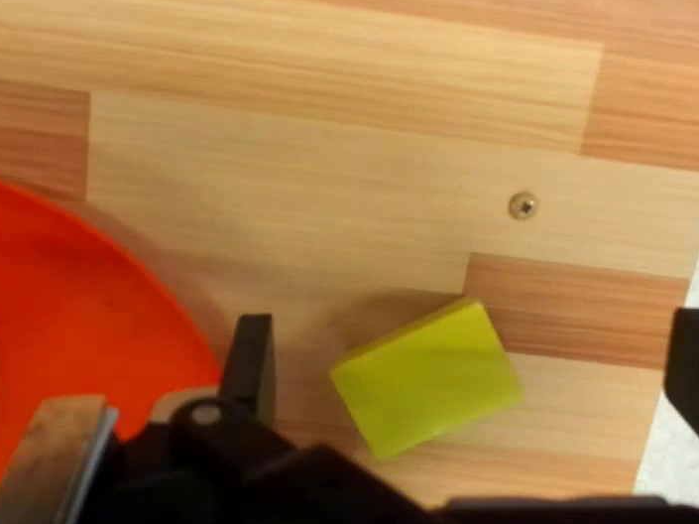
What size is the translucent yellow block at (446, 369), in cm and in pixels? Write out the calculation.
Physical span ≈ 4.5 cm
Edges: (351, 415), (501, 344)
Span in pixels = √((501 - 351)² + (415 - 344)²) = 166 px
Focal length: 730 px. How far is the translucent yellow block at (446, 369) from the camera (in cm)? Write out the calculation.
Distance = focal length · physical span / span in pixels = 730 · 4.5 / 166 = 19.8 cm
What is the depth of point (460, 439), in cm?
22.6
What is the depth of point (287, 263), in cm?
21.2
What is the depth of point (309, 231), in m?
0.209
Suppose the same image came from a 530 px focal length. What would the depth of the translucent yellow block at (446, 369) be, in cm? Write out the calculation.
Distance = focal length · physical span / span in pixels = 530 · 4.5 / 166 = 14.4 cm
